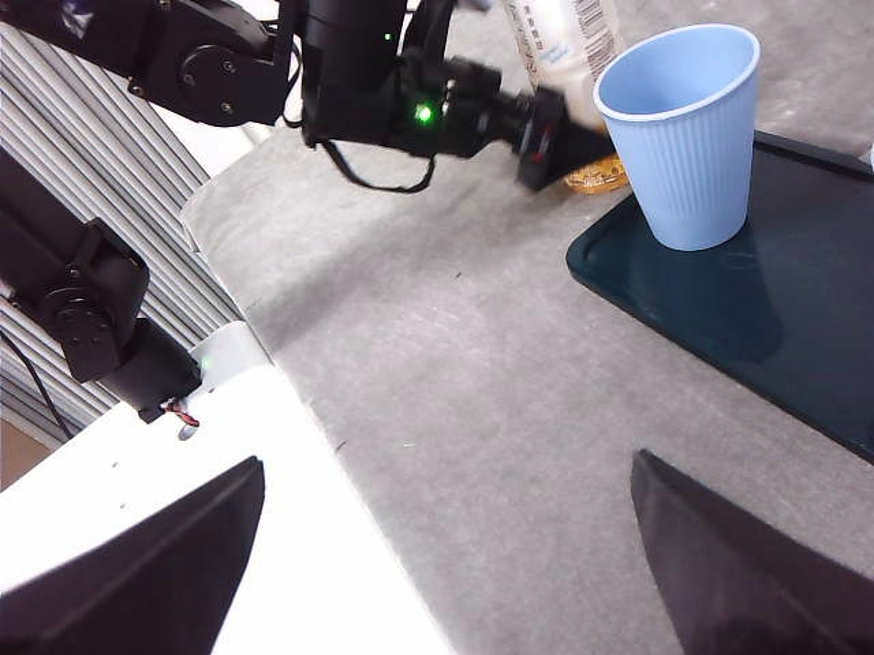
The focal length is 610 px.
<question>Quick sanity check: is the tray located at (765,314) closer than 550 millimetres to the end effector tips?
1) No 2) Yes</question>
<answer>2</answer>
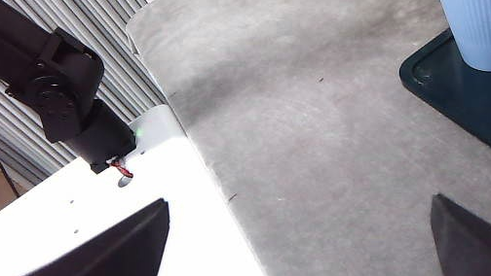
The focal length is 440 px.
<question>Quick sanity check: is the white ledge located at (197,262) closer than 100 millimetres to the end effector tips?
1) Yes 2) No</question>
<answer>2</answer>
